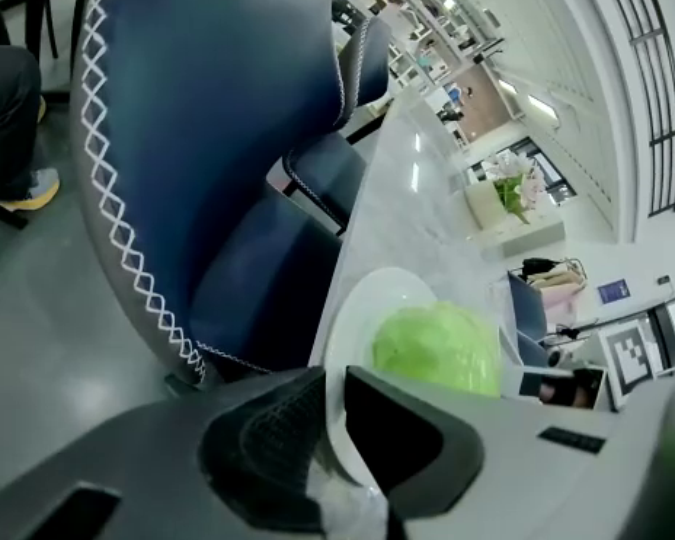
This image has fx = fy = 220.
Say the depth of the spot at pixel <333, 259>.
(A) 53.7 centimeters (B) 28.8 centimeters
(A) 53.7 centimeters
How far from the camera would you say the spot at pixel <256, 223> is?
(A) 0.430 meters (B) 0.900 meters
(A) 0.430 meters
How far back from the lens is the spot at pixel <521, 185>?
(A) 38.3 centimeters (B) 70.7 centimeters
(A) 38.3 centimeters
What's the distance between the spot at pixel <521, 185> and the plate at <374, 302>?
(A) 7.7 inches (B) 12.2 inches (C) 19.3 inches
(C) 19.3 inches
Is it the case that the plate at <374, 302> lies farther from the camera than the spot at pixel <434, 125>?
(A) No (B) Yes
(A) No
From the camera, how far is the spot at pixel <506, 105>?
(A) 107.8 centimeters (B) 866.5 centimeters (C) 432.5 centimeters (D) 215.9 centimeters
(C) 432.5 centimeters
